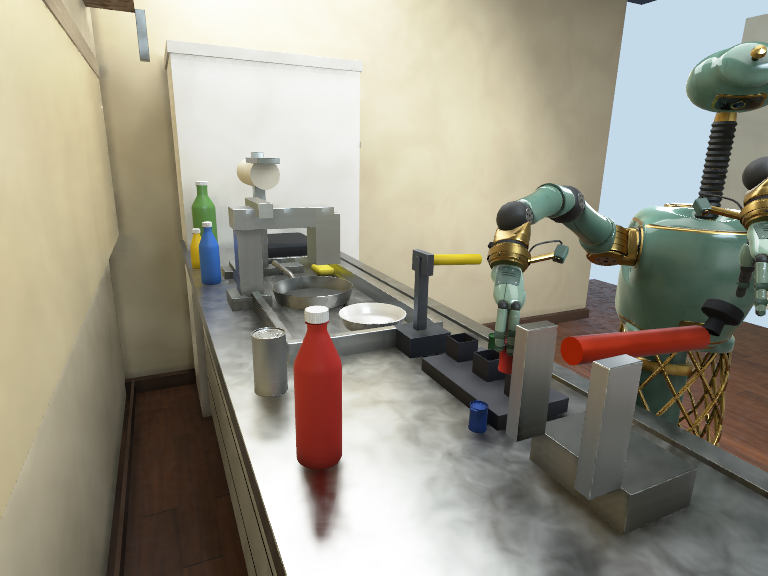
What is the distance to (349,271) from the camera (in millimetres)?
1726

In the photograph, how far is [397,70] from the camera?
3.001 m

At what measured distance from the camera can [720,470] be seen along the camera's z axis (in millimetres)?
715

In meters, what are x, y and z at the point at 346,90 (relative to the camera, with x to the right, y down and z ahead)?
(-0.191, -1.006, 2.419)

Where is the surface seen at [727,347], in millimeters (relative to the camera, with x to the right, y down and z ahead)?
(755, 131, 1044)

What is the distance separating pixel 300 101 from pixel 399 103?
0.926 meters

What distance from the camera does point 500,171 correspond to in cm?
352.4

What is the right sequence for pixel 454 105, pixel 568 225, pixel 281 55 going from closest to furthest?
pixel 568 225 < pixel 281 55 < pixel 454 105

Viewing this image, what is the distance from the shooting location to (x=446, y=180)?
3.348 m

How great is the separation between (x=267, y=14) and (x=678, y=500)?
2.860 metres

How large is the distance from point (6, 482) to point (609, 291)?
5.412m

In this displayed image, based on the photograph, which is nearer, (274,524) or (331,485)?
(274,524)

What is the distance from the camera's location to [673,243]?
3.195ft

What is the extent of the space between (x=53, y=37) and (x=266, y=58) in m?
1.103

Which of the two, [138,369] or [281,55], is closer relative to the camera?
[281,55]

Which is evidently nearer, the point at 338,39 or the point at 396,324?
the point at 396,324

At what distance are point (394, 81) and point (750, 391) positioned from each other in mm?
2938

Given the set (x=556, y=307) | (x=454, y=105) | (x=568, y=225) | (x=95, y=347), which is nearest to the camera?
(x=568, y=225)

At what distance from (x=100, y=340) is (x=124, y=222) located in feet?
2.781

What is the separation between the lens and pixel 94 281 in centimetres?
151.0

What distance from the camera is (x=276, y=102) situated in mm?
2291

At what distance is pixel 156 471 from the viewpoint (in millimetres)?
2088

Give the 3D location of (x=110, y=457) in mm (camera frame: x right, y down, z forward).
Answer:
(-1104, 684, 1918)
